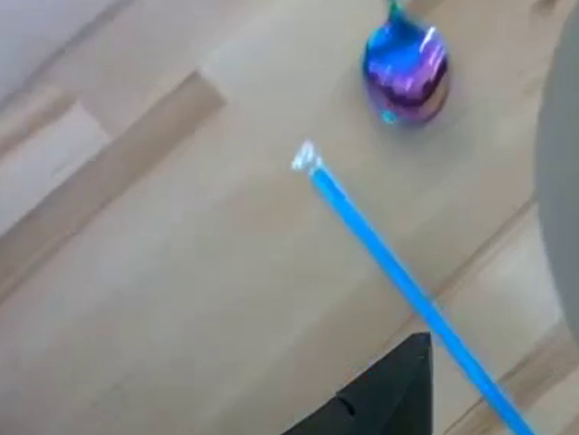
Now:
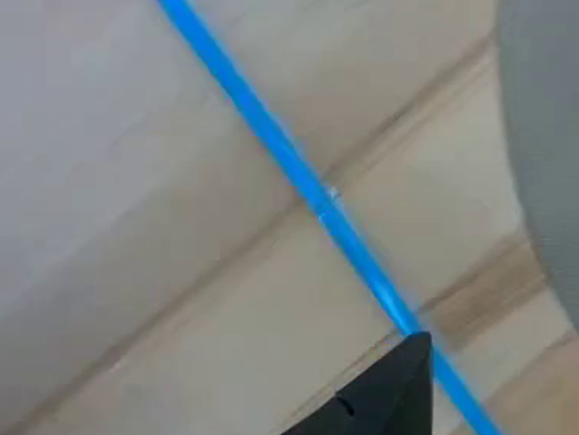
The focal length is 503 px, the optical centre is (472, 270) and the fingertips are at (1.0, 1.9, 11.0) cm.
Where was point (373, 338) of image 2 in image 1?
[468, 402]
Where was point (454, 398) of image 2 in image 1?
out of view
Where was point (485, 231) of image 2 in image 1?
[538, 326]
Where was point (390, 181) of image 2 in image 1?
[475, 296]
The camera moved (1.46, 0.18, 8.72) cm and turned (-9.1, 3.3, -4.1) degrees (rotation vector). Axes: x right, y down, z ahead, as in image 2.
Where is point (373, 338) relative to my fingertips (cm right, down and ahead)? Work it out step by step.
Match in image 1: (468, 402)
Lens distortion: small
With the camera's turn undone = (468, 402) rotated by (9.1, -3.3, 4.1) degrees = (433, 318)
Shift in x = 433 - 373 = 60 px
Pixels from centre = 433 - 472 = -39 px
Depth = (focal length * move right - pixels from centre * move ahead) / shift = (503 * 1.46 - (-39) * 8.72) / 60 = (734.38 - (-340.08)) / 60 = 1074.46 / 60 = 17.9 cm
Right of the camera = (x - centre x) * depth / focal length = (373 - 472) * 17.9 / 503 = -3.5 cm
Down from the camera = (y - centre y) * depth / focal length = (338 - 270) * 17.9 / 503 = 2.4 cm
From the fingertips = (right, down, depth) - fingertips = (-3.5, 2.4, 17.9) - (1.0, 1.9, 11.0) = (-4.5, 0.5, 6.9) cm
Between the fingers? no
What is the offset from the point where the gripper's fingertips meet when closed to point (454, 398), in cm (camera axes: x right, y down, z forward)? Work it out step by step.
Match in image 1: out of view, so can't triangulate
Estimated depth ~ 18.5 cm
Right of the camera = (x - centre x) * depth / focal length = (454 - 472) * 18.5 / 503 = -0.7 cm
Down from the camera = (y - centre y) * depth / focal length = (398 - 270) * 18.5 / 503 = 4.7 cm
From the fingertips = (right, down, depth) - fingertips = (-0.7, 4.7, 18.5) - (1.0, 1.9, 11.0) = (-1.7, 2.8, 7.5) cm
Between the fingers? no
